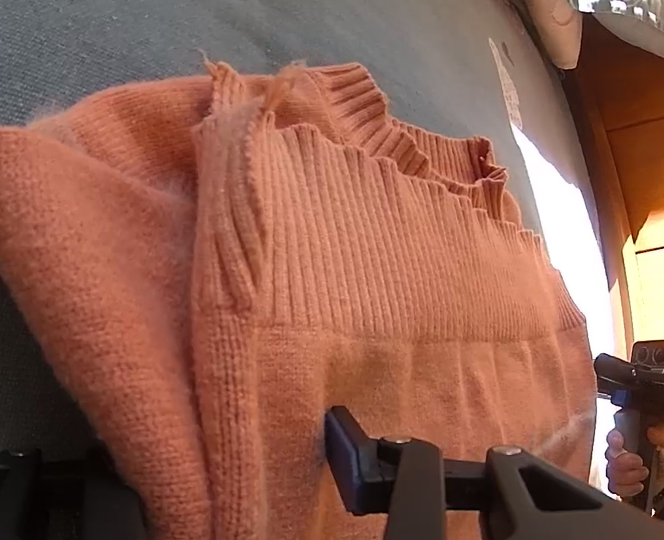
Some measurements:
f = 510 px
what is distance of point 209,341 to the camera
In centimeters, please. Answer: 10.4 centimeters
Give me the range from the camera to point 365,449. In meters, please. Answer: 0.112 meters
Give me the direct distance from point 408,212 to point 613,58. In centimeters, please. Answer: 100.3 centimeters
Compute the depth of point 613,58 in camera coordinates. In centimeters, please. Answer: 91.4 centimeters
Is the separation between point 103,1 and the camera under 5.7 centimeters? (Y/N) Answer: N
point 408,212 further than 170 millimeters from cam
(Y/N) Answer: Y
